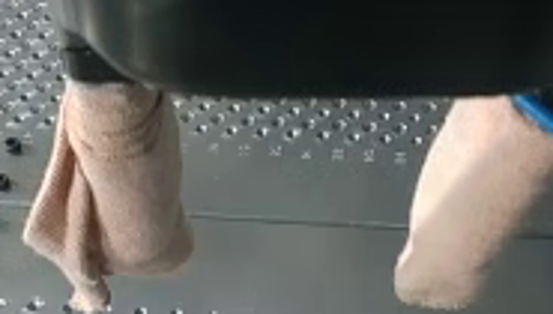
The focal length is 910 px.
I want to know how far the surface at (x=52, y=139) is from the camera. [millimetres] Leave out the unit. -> 578
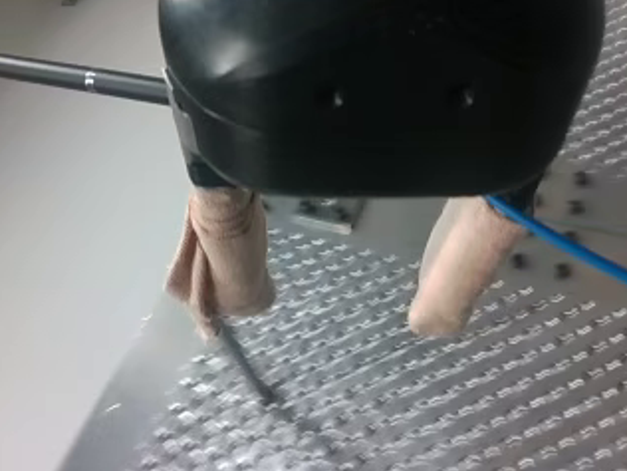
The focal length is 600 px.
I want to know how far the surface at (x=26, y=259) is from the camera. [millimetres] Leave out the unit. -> 1400
